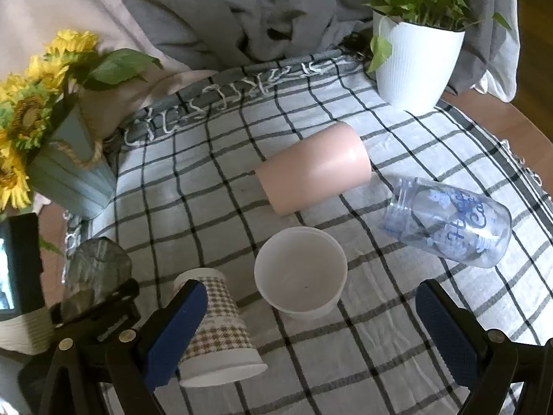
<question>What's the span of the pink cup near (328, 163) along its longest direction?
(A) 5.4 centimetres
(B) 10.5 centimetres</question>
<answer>(B)</answer>
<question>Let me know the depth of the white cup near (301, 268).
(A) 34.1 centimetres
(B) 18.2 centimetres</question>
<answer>(B)</answer>
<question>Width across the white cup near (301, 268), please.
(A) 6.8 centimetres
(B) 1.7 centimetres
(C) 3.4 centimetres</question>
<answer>(A)</answer>
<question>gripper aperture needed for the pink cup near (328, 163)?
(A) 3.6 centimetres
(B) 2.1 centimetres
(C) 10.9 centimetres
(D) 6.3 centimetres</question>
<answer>(D)</answer>
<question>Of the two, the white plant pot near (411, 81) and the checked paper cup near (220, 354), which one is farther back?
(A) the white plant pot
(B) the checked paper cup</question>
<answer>(A)</answer>
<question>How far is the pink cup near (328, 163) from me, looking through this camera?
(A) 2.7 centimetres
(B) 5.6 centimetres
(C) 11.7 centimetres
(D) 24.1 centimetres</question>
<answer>(D)</answer>
